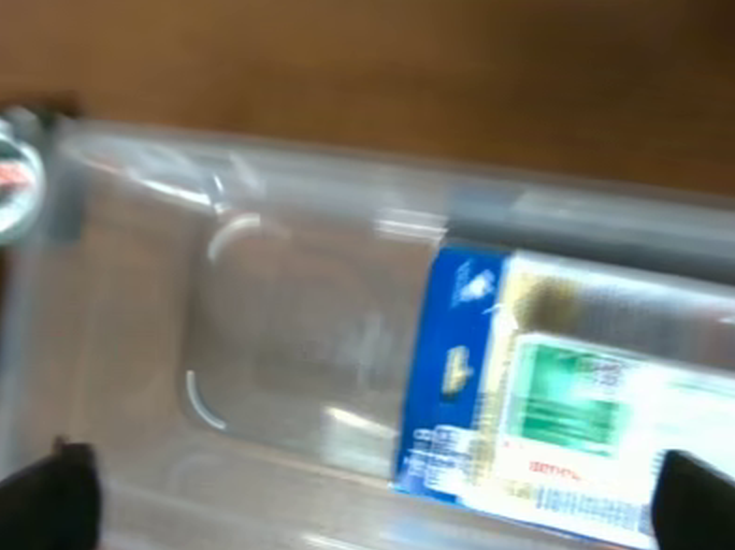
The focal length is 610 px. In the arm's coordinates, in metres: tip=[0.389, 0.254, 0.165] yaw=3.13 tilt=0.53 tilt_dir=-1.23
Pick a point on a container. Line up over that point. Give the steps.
Container: at (223, 257)
Where the gripper would land: (449, 388)
Error right in the image ≈ -0.109 m
Error up in the image ≈ 0.056 m
Image right, in the arm's axes = (cos(yaw), sin(yaw)) = (cos(3.13), sin(3.13)) = (-1.000, 0.012)
Image up, in the arm's axes = (-sin(yaw), cos(yaw)) = (-0.012, -1.000)
Move = error right × image right + error up × image up = -0.109 × (-1.000, 0.012) + 0.056 × (-0.012, -1.000) = (0.108, -0.057) m
New position = tip + move = (0.389, 0.254) + (0.108, -0.057) = (0.497, 0.197) m
Distance to move = √(0.108² + (-0.057)²) = 0.122 m
Lined up before the move (within 0.02 m)? 0.122 ≥ 0.02, so no
